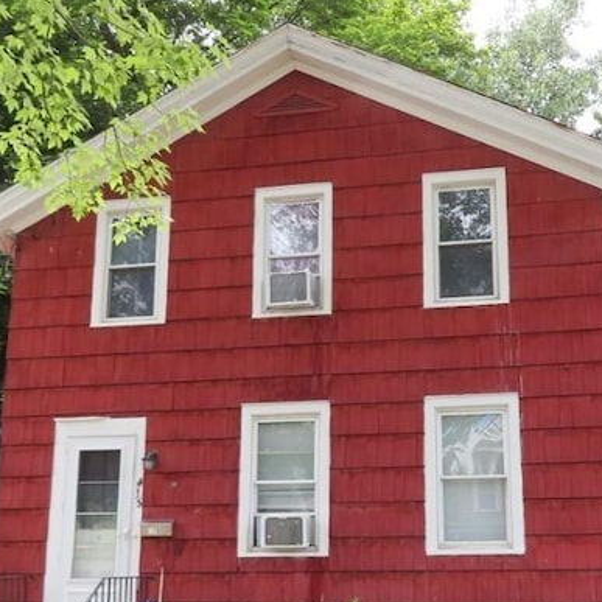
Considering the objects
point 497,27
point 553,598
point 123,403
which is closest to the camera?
point 553,598

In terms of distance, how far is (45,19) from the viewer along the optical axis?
672 cm

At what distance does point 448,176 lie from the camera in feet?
29.1

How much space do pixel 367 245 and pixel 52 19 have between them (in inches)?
144

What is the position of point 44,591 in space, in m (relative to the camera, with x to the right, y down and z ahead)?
(-2.58, 2.93, 8.64)

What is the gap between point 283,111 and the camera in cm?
953

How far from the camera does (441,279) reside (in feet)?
28.5

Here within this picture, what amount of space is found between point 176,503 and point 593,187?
5180 mm

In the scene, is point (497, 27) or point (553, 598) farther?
point (497, 27)

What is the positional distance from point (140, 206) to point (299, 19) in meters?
9.69

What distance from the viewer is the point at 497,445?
26.4 ft

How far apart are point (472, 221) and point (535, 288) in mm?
1006

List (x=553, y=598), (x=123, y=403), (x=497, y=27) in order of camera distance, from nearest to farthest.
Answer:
1. (x=553, y=598)
2. (x=123, y=403)
3. (x=497, y=27)

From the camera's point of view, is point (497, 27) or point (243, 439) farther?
point (497, 27)

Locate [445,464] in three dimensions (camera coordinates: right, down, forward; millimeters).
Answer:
(1390, 1569, 8110)

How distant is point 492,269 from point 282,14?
10.9 meters

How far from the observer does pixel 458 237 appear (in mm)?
8789

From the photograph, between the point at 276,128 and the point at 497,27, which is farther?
the point at 497,27

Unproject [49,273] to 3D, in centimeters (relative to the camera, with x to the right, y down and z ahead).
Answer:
(-276, -29, 973)

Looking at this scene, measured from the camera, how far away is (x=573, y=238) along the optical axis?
8.30 meters

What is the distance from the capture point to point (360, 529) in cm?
808

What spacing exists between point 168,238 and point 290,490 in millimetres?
3046

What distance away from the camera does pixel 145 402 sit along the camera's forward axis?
8.98 m
